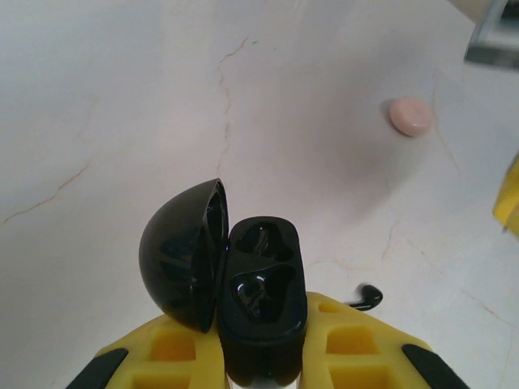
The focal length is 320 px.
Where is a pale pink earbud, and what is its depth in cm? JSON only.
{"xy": [411, 116], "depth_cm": 34.6}
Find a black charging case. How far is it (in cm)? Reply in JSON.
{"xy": [261, 296], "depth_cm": 7.8}
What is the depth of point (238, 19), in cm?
37.6
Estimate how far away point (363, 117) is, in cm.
35.4
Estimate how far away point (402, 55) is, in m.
0.432
